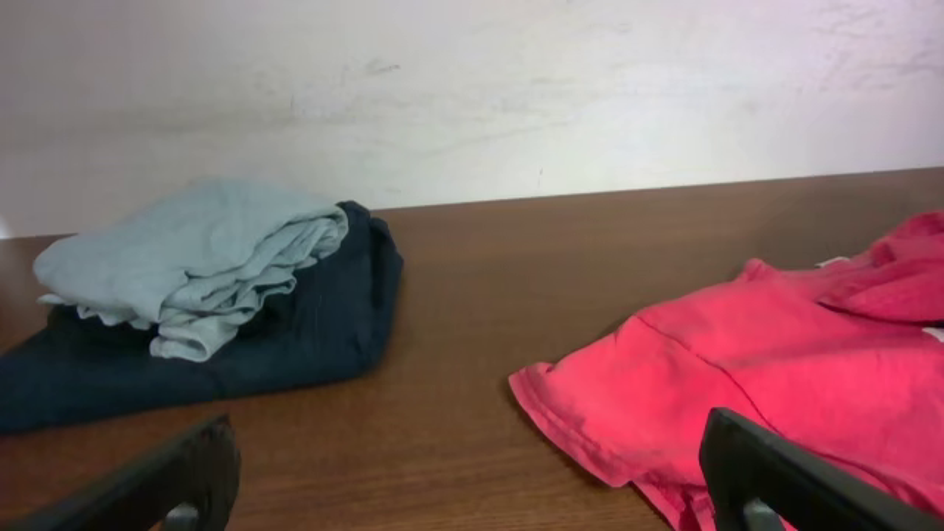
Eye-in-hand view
### Is 0.1 m more than the distance from the fingertips to the grey garment located at (182, 270)? True or false?
False

### Which direction and how far sideways to align the fingertips with the dark cloth located at (83, 375)? Give it in metres.
left: 0.256

### How much does the wrist need to advance for the fingertips to be even with the dark cloth located at (83, 375)? Give it in metres. Digits only.
0.177

